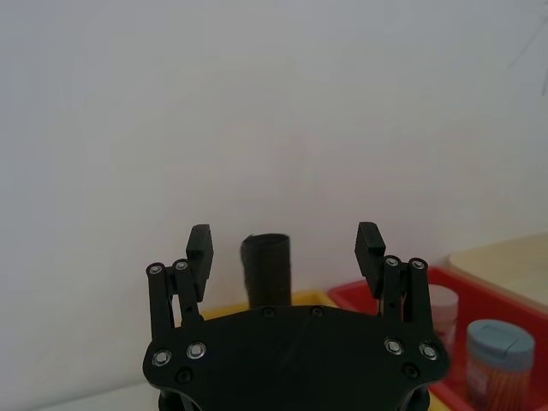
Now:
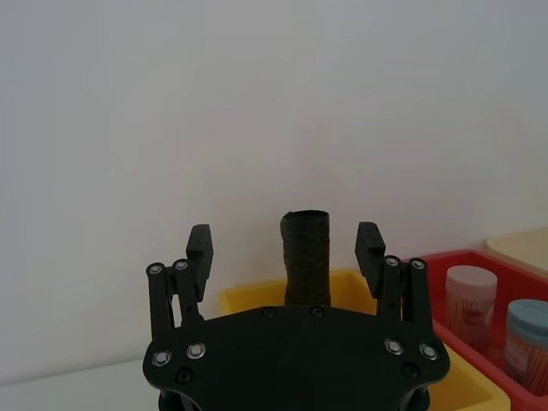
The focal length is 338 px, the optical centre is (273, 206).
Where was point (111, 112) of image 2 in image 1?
[60, 131]
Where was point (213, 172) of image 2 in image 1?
[172, 193]
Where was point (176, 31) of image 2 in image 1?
[132, 48]
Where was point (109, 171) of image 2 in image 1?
[57, 193]
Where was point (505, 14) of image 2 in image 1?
[460, 40]
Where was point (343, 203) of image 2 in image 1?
[308, 223]
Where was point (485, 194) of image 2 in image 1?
[447, 212]
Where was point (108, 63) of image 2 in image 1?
[56, 80]
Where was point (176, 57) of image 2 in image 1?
[132, 75]
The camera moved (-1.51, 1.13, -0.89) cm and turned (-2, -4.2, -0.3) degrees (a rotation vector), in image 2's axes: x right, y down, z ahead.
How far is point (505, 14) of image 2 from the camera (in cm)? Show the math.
In image 1: (460, 40)
Lens distortion: small
With the camera's turn undone = (460, 40) rotated by (2, 4.2, 0.3) degrees = (499, 18)
Disparity in x = 499 - 505 = -6 px, too small to triangulate
Depth by eye ≈ 43.4 cm
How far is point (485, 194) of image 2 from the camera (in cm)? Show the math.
In image 1: (447, 212)
Lens distortion: small
With the camera's turn undone = (447, 212) rotated by (2, 4.2, 0.3) degrees = (480, 201)
Disparity in y = 201 - 194 = 7 px, too small to triangulate
Depth by eye ≈ 50.1 cm
